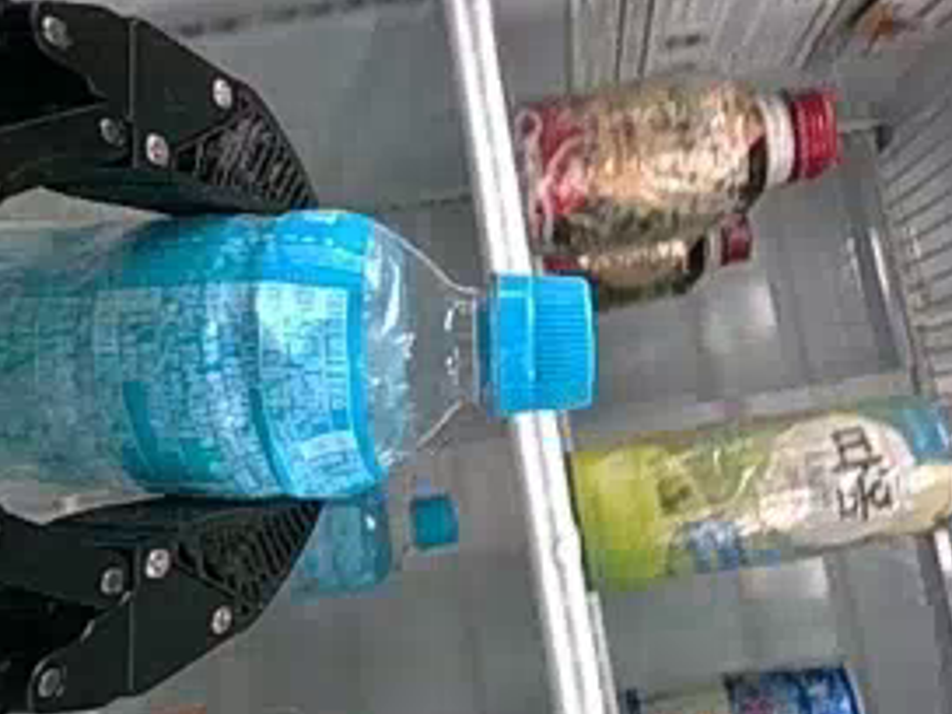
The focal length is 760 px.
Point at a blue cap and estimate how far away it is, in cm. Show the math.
Pixel: (544, 348)
Endpoints: (542, 278), (542, 407)
Size in the image = 407 - 278 = 129 px
Physical size ≈ 3.0 cm
Distance from the camera = focal length × physical size / size in the image = 760 × 3.0 / 129 = 17.7 cm
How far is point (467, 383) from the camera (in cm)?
18.1
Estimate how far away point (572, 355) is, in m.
0.176
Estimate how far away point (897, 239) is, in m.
0.594
